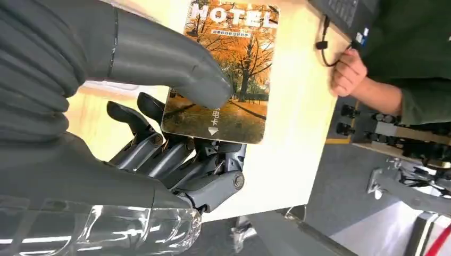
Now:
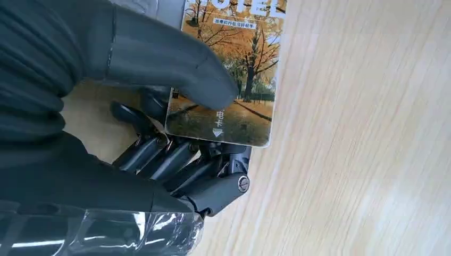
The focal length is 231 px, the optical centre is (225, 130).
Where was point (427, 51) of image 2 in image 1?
hidden
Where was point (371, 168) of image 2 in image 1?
hidden
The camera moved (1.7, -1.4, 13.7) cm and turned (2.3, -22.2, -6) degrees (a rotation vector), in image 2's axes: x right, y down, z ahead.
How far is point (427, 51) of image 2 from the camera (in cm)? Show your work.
In image 1: hidden, so can't triangulate
Estimated depth ≈ 18.4 cm
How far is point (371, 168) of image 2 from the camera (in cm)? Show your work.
In image 1: hidden, so can't triangulate
Estimated depth ≈ 20.2 cm
